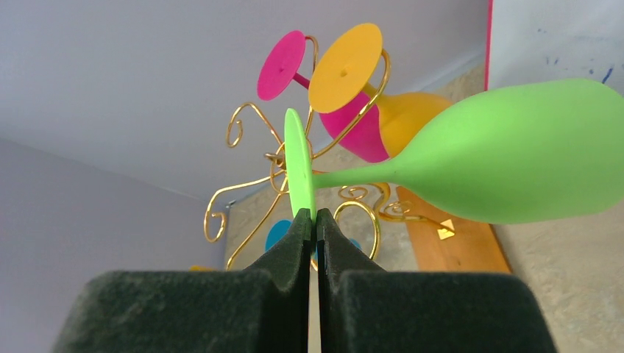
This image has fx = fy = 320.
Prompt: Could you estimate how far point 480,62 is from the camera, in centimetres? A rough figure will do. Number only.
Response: 55

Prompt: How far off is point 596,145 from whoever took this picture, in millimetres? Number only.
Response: 134

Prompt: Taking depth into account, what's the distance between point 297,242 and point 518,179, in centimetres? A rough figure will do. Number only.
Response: 11

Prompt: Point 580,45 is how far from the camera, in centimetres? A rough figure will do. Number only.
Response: 34

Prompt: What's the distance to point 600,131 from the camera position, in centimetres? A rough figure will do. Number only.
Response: 13

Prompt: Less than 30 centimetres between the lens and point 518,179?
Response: yes

